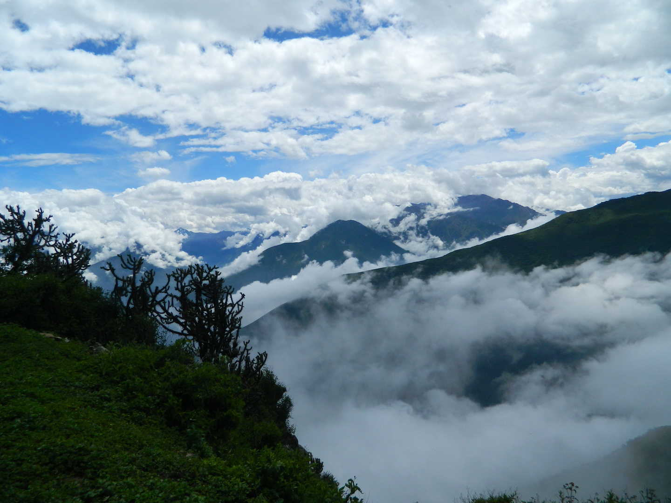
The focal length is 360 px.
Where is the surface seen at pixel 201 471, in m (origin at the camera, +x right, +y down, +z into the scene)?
(-3.19, 5.27, 8.62)

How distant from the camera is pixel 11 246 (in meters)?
25.7

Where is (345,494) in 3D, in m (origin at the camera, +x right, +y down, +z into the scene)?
(0.32, 7.33, 10.86)

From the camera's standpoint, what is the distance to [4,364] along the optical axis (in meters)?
11.1

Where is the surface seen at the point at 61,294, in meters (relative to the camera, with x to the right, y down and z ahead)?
(-13.81, 2.15, 18.16)

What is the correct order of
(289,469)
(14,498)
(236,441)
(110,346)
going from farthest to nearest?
(110,346)
(236,441)
(289,469)
(14,498)

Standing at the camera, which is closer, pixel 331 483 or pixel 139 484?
pixel 139 484

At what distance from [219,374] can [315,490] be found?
21.9 ft

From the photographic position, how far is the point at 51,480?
22.3 feet

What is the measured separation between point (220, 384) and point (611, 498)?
13837 millimetres

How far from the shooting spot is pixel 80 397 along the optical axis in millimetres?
10594

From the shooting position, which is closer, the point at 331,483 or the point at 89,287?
the point at 331,483

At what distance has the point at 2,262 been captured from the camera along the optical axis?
2298cm

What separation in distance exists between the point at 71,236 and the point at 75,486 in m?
33.9

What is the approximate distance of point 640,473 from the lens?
75438 millimetres

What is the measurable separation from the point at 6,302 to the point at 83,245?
18.3 m

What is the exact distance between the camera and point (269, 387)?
27.6 meters

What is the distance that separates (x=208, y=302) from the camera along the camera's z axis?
73.9 feet

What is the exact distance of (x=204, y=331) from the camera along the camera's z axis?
72.5 ft

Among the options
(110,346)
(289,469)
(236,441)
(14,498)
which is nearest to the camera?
(14,498)

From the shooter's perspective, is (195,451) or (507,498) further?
(507,498)

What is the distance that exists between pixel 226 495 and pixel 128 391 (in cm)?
586

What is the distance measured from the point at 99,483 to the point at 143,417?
4.04m
